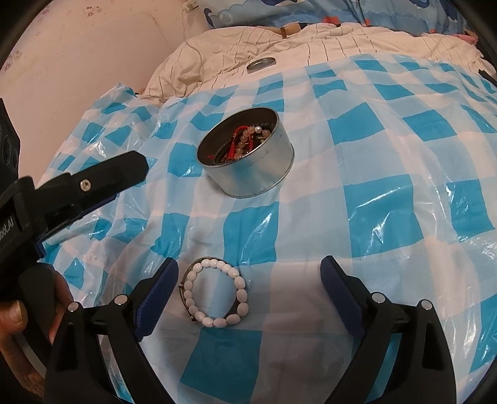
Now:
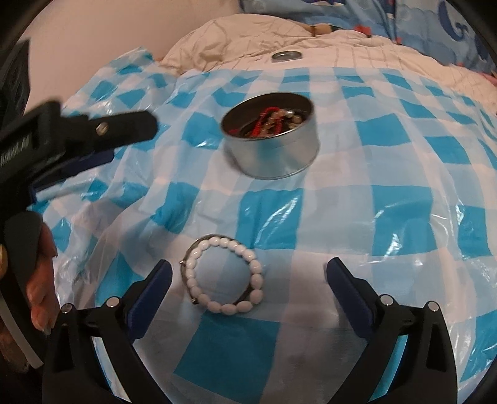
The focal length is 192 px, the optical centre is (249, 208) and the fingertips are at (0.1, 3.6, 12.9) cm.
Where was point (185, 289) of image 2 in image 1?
[184, 309]
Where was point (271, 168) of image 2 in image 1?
[249, 186]
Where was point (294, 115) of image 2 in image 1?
[262, 129]
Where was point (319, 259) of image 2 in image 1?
[298, 268]
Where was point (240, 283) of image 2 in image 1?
[228, 298]
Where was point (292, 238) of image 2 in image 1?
[272, 252]
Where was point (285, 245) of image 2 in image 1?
[267, 259]
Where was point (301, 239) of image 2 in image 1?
[280, 251]
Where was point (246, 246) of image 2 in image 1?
[232, 264]
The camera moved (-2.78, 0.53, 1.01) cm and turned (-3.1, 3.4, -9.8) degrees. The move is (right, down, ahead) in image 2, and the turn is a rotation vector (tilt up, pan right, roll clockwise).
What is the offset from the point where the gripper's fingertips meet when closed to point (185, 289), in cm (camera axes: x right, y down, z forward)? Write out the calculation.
Same point in image 1: (184, 309)
Lens distortion: too large to triangulate
Depth by eye ≈ 13.1 cm
Right of the camera ≈ -4.9 cm
Down from the camera ≈ 6.2 cm
Offset = (right, down, depth) - fingertips = (-4.9, 6.2, 13.1) - (0.1, 3.6, 12.9) = (-5.0, 2.6, 0.2) cm
If I closed now, would that point be between the fingertips? no
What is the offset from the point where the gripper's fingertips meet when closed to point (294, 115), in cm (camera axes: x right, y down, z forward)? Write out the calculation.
Same point in image 1: (262, 129)
Lens distortion: too large to triangulate
Depth by eye ≈ 17.5 cm
Right of the camera ≈ 4.6 cm
Down from the camera ≈ -9.5 cm
Offset = (right, down, depth) - fingertips = (4.6, -9.5, 17.5) - (0.1, 3.6, 12.9) = (4.5, -13.1, 4.6) cm
If I closed now, would that point be between the fingertips? no
